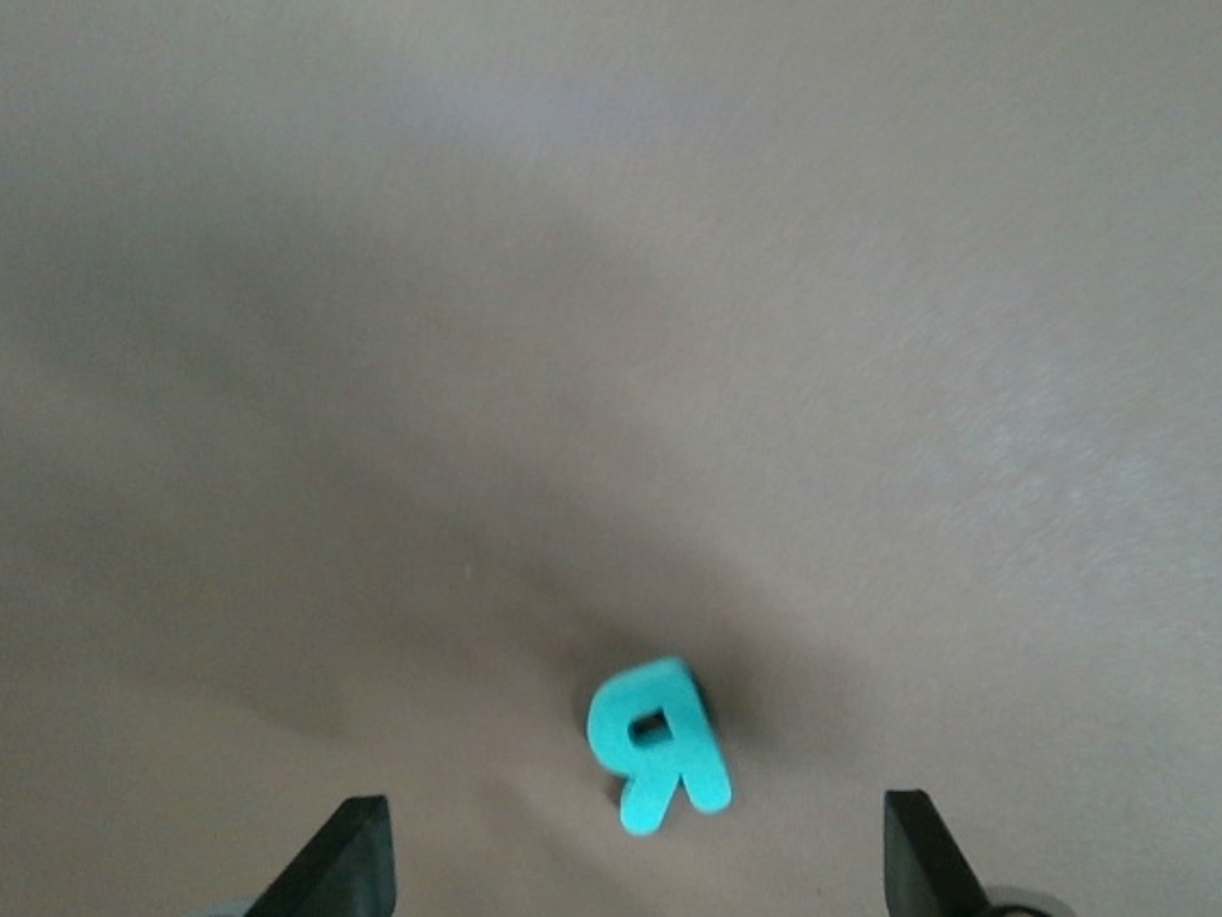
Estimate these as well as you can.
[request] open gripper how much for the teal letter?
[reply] About 0.025 meters
